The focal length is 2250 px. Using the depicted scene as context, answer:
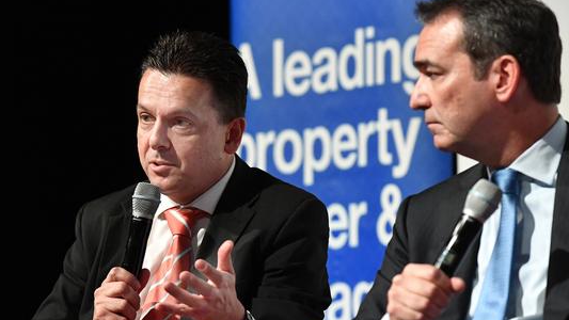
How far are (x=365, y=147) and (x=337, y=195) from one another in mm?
245

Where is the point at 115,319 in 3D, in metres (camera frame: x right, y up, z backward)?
(-0.37, -0.35, -4.92)

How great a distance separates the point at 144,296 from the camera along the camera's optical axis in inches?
227

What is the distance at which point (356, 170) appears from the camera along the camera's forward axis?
8968mm

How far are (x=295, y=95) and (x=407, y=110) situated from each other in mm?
822

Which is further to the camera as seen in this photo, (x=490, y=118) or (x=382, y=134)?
(x=382, y=134)

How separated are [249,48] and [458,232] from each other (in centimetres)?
558

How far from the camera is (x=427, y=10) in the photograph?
5160 millimetres

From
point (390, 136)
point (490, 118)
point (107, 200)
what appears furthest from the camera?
point (390, 136)

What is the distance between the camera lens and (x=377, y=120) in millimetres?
8859

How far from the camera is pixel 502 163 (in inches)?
198

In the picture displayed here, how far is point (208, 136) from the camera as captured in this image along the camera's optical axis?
5806mm

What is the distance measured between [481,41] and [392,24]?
3.94 metres

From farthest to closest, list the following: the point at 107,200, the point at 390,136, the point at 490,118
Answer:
the point at 390,136 → the point at 107,200 → the point at 490,118

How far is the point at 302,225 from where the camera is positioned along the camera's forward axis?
18.8ft

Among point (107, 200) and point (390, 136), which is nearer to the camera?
point (107, 200)

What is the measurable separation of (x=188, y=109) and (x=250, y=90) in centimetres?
383

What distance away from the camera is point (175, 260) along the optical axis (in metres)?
5.66

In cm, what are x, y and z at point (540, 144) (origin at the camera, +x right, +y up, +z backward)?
(57, 3, -497)

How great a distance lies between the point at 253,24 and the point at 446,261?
561 centimetres

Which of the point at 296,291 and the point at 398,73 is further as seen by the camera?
the point at 398,73

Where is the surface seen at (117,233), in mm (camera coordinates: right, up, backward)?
(-442, -194, -5974)

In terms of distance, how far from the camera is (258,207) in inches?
229
